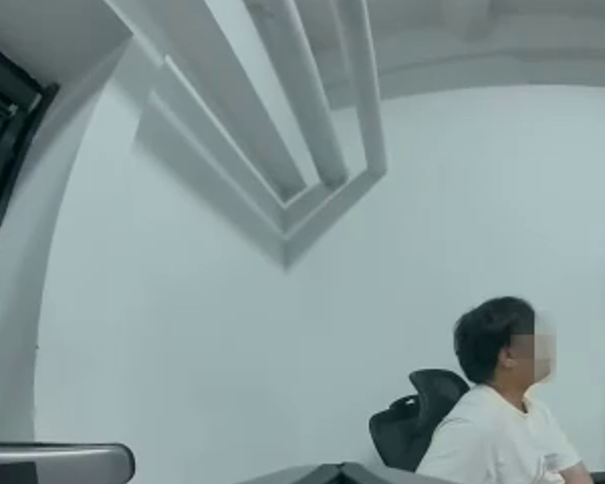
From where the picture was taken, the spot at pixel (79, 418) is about 33.8 cm away.
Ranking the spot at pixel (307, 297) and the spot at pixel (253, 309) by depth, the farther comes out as the spot at pixel (307, 297).
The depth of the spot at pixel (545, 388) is 84.6 cm.
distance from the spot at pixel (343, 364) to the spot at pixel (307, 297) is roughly 33.7 cm
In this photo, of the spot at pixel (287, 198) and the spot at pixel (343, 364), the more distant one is the spot at pixel (287, 198).
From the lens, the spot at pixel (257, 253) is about 119.1 cm away.
